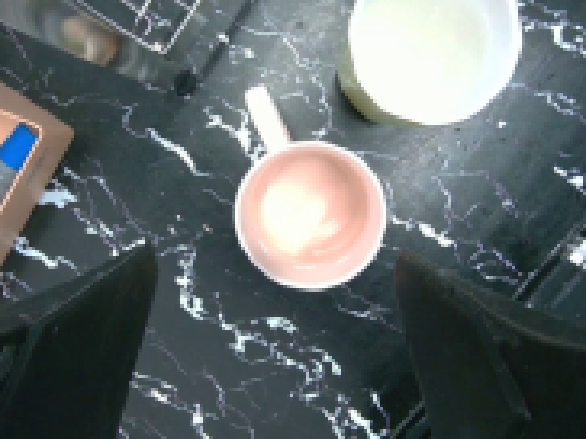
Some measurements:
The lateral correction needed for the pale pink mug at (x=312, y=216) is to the right.
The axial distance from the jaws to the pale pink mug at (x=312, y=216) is 4.8 in.
